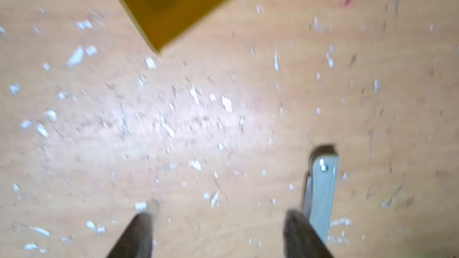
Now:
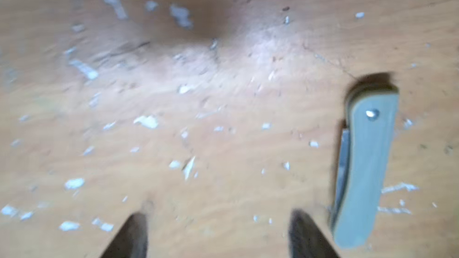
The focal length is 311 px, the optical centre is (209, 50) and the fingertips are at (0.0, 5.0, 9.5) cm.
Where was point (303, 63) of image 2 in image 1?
[288, 135]
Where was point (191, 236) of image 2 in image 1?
[206, 253]
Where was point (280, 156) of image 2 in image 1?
[270, 194]
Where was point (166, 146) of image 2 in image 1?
[203, 182]
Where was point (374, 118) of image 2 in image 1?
[325, 171]
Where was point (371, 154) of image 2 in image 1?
[324, 195]
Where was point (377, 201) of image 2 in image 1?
[327, 231]
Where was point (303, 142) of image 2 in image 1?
[284, 185]
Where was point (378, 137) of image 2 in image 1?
[327, 183]
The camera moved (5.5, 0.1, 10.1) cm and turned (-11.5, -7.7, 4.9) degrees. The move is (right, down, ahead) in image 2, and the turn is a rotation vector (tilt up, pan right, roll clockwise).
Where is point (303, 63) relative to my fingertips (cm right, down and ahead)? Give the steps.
In image 1: (288, 135)
Lens distortion: small
With the camera's turn undone = (288, 135) rotated by (11.5, 7.7, -4.9) degrees = (336, 64)
Parallax in x = 336 - 303 = 33 px
Pixels from centre = 336 - 209 = 127 px
Depth = (focal length * move right - pixels from centre * move ahead) / parallax = (311 * 5.5 - 127 * 10.1) / 33 = (1710.5 - 1282.7) / 33 = 427.8 / 33 = 13.0 cm
Right of the camera = (x - centre x) * depth / focal length = (303 - 209) * 13.0 / 311 = 3.9 cm
Down from the camera = (y - centre y) * depth / focal length = (63 - 50) * 13.0 / 311 = 0.5 cm
From the fingertips = (right, down, depth) - fingertips = (3.9, 0.5, 13.0) - (0.0, 5.0, 9.5) = (3.9, -4.5, 3.5) cm
Would closing now pinch that exact spot? no
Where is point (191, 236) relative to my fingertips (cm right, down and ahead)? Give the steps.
In image 1: (206, 253)
Lens distortion: small
With the camera's turn undone = (206, 253) rotated by (11.5, 7.7, -4.9) degrees = (260, 173)
Parallax in x = 260 - 191 = 69 px
Pixels from centre = 260 - 209 = 51 px
Depth = (focal length * move right - pixels from centre * move ahead) / parallax = (311 * 5.5 - 51 * 10.1) / 69 = (1710.5 - 515.1) / 69 = 1195.4 / 69 = 17.3 cm
Right of the camera ≈ -1.0 cm
Down from the camera ≈ 9.6 cm
From the fingertips = (right, down, depth) - fingertips = (-1.0, 9.6, 17.3) - (0.0, 5.0, 9.5) = (-1.0, 4.6, 7.8) cm
Would closing now pinch that exact spot? no
